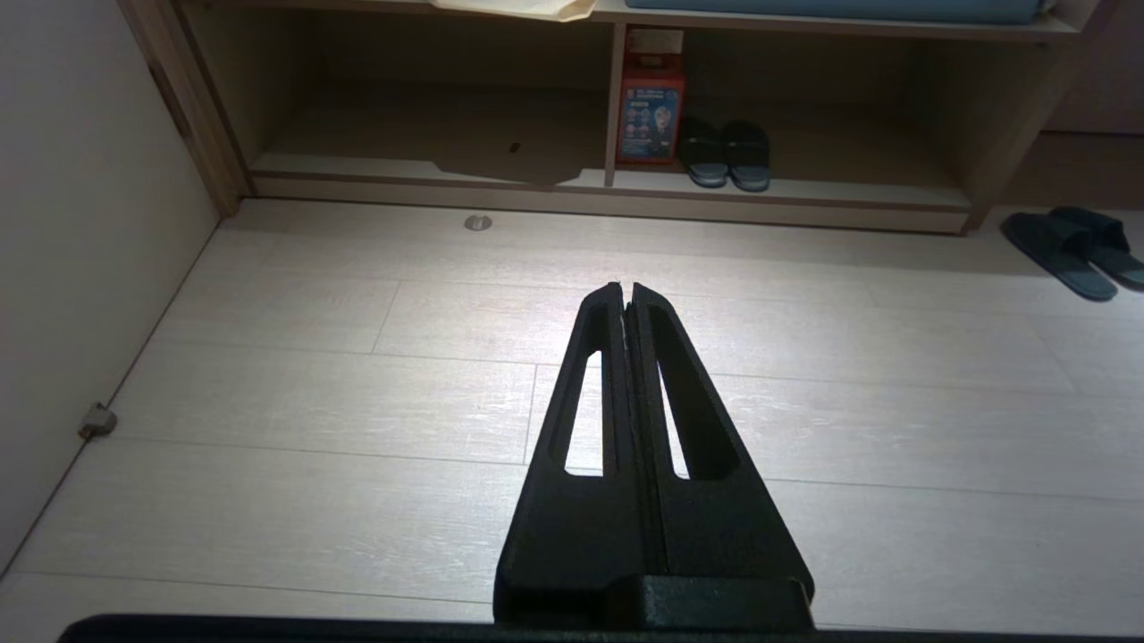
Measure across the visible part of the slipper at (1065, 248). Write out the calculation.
True span ≈ 10.6 cm
Endpoints: (1049, 271), (1082, 227)
Apparent span = √((1082 - 1049)² + (271 - 227)²) = 55 px
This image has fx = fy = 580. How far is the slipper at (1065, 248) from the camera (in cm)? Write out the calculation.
Depth = focal length × true span / apparent span = 580 × 10.6 / 55 = 111.8 cm
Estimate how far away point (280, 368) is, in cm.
97.0
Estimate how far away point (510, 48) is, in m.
1.52
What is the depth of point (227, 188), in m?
1.23
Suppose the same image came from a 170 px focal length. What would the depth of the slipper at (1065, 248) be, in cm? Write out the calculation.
Depth = focal length × true span / apparent span = 170 × 10.6 / 55 = 32.8 cm
